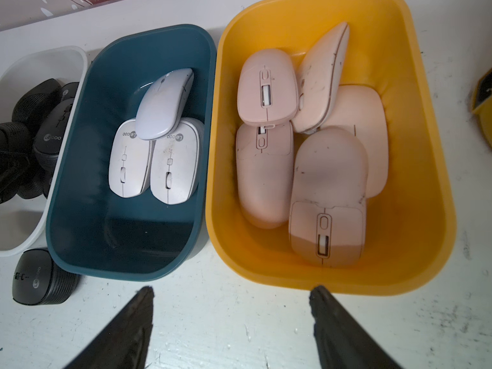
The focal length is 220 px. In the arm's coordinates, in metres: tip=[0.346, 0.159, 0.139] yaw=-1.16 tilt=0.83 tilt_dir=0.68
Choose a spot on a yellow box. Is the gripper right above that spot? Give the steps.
Yellow box: pixel (419, 150)
Going straight down, the gripper lands at: (258, 282)
Error right in the image: about 0.119 m
Error up in the image: about 0.086 m
Image right, in the arm's axes = (cos(yaw), sin(yaw)) = (cos(-1.16), sin(-1.16)) = (0.399, -0.917)
Image up, in the arm's axes = (-sin(yaw), cos(yaw)) = (0.917, 0.399)
Move = error right * image right + error up * image up = 0.119 * (0.399, -0.917) + 0.086 * (0.917, 0.399) = (0.126, -0.075) m
Target = tip + move = (0.346, 0.159) + (0.126, -0.075) = (0.472, 0.084) m
Length of the move = sqrt(0.126^2 + (-0.075)^2) = 0.147 m
Lined up (within 0.02 m)? 0.147 >= 0.02, so no
